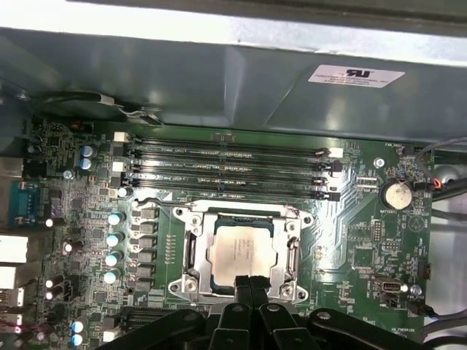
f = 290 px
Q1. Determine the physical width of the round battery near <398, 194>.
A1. 2.4 cm.

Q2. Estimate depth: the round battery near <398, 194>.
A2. 21.2 cm.

